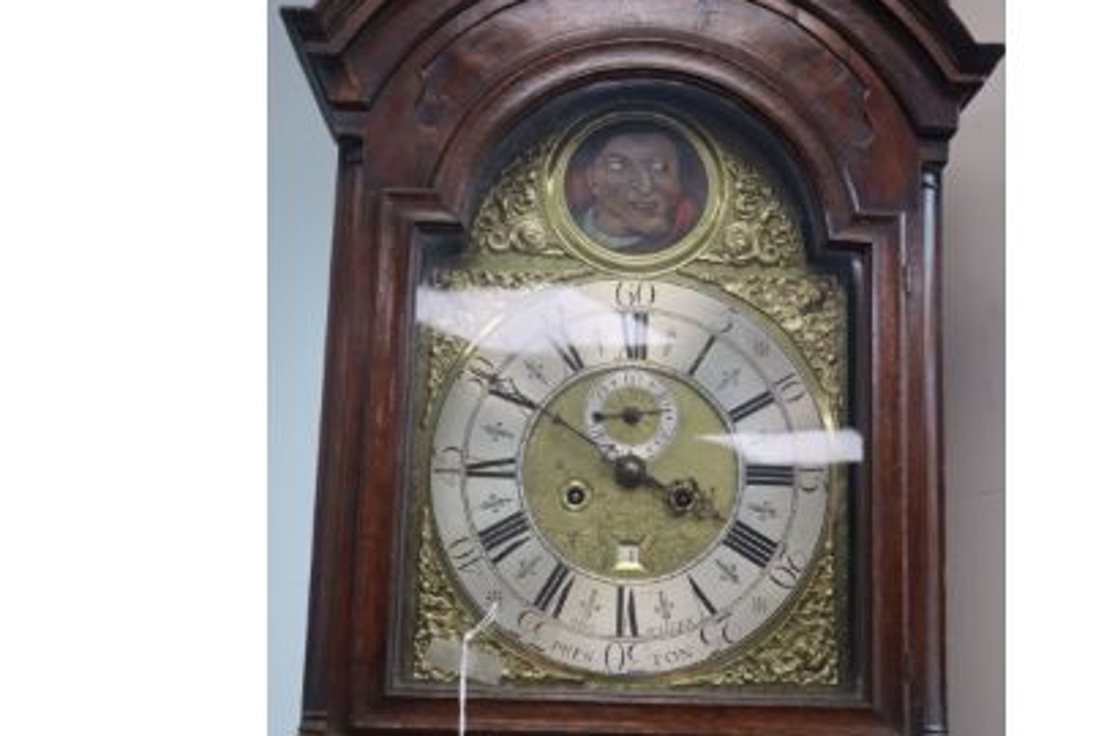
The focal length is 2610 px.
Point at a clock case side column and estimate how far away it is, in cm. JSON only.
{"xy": [339, 453], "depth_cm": 178.1}
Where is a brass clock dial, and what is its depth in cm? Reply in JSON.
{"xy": [631, 475], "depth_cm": 182.4}
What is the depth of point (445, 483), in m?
1.807
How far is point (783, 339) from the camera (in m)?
1.851
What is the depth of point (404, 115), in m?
1.830
